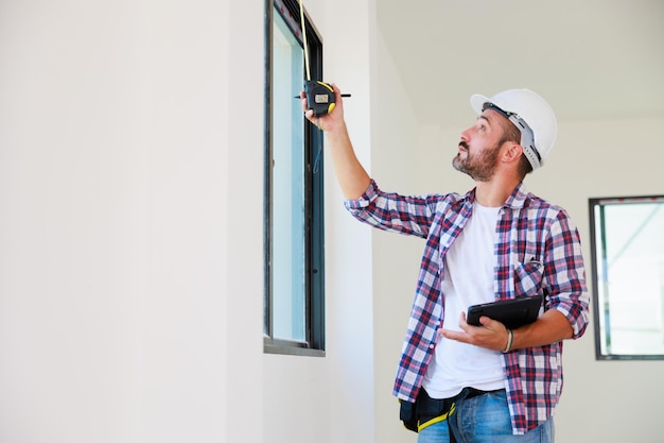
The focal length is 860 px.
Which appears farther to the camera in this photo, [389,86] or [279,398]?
[389,86]

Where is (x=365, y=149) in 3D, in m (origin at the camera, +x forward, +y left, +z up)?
(3.47, -0.13, 0.29)

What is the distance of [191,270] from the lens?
1.59 meters

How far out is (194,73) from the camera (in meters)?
1.64

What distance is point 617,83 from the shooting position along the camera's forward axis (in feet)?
20.5

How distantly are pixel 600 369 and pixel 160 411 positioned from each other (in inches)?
237

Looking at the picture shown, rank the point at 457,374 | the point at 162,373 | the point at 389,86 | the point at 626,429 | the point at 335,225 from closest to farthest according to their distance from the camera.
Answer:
the point at 162,373 < the point at 457,374 < the point at 335,225 < the point at 389,86 < the point at 626,429

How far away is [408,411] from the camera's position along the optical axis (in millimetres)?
2139

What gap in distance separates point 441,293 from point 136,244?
0.90 meters

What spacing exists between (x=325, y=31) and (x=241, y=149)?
1990mm

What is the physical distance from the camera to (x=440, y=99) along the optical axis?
21.5 feet

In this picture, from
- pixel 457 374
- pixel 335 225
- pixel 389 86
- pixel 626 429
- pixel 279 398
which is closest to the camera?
pixel 457 374

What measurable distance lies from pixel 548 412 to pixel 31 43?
4.72ft

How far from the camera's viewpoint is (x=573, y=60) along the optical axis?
5695 mm

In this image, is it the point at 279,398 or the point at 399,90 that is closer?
the point at 279,398

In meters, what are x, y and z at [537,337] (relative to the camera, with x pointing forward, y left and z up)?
(2.05, -0.49, -0.28)

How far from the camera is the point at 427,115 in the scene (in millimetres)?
7062

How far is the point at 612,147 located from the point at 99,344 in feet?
21.1

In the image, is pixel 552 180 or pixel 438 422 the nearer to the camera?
pixel 438 422

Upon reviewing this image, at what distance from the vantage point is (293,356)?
277 cm

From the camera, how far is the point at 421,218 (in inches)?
94.4

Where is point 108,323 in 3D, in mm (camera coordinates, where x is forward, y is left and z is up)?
(1551, 403, -184)

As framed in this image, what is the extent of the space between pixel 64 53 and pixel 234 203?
0.41 m
